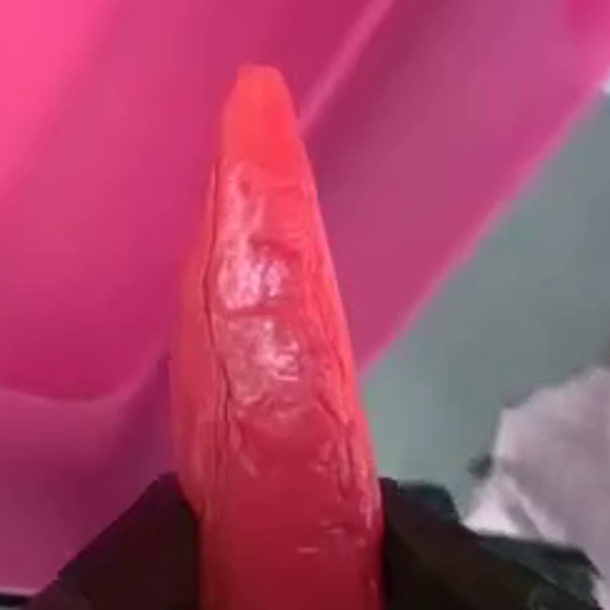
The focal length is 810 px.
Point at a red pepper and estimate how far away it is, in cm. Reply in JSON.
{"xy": [273, 433], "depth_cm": 9.1}
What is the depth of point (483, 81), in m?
0.17
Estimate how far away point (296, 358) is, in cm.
9.3
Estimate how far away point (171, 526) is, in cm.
8.9
